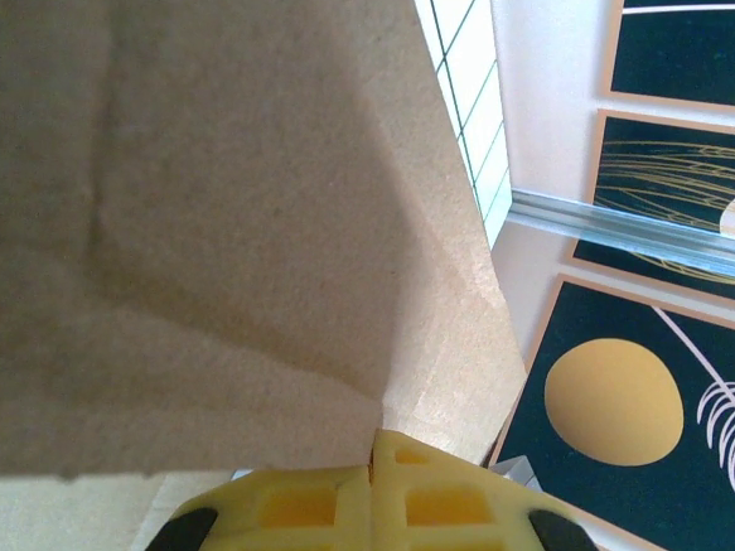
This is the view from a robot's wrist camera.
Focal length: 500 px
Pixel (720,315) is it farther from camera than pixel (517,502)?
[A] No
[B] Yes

[B]

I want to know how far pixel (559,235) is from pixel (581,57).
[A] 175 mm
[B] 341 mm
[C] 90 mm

[B]

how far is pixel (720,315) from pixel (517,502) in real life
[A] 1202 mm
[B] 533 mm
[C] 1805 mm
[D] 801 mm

[D]

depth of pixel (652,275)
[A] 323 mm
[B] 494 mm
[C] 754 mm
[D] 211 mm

[C]

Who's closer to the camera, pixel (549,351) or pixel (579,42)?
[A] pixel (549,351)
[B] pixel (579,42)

[B]

